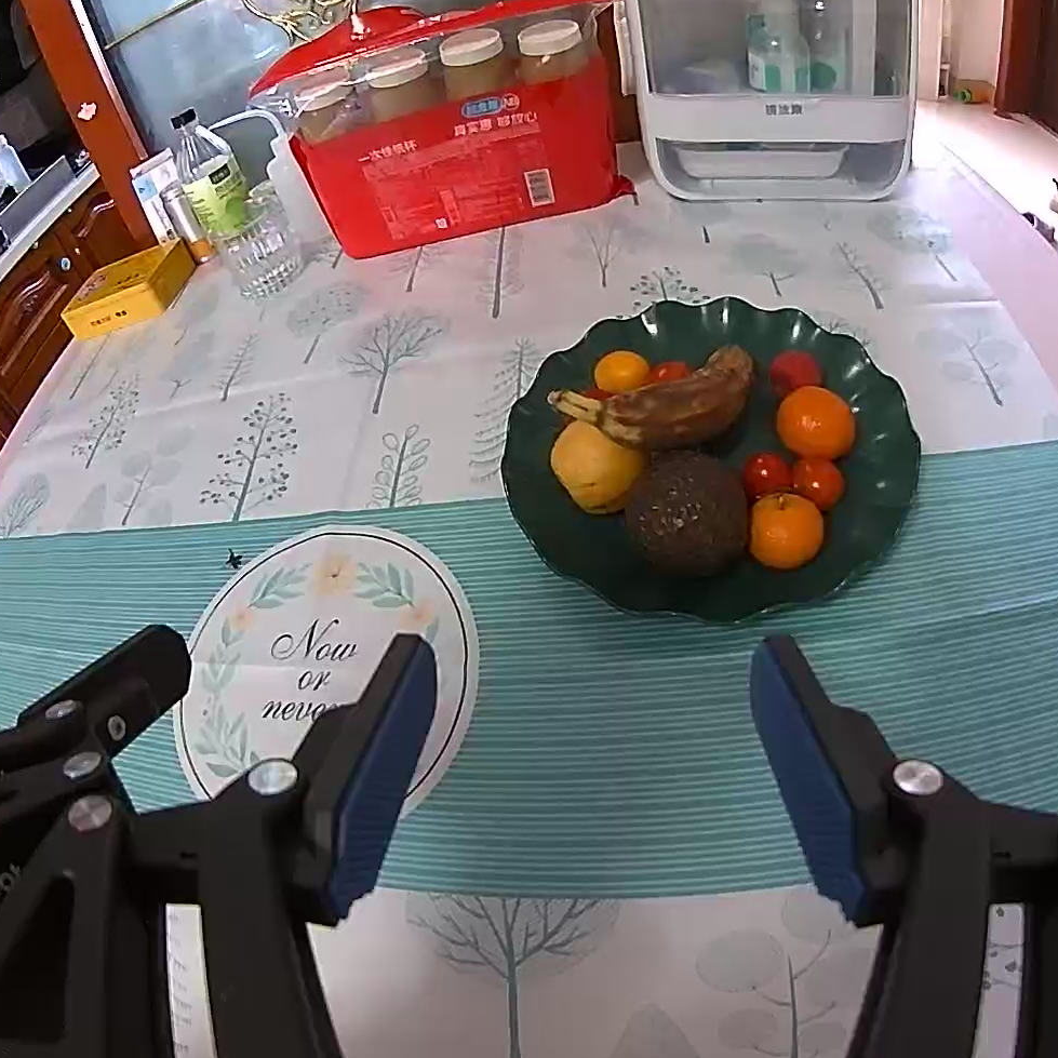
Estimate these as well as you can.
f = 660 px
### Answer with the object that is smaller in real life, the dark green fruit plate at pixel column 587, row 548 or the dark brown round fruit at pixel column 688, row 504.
the dark brown round fruit

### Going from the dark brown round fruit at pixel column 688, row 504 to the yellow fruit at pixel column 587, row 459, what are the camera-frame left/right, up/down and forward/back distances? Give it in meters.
left 0.048 metres / up 0.022 metres / forward 0.033 metres

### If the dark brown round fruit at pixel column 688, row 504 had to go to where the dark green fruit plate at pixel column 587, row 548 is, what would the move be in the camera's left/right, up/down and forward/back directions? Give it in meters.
left 0.048 metres / down 0.025 metres / forward 0.034 metres

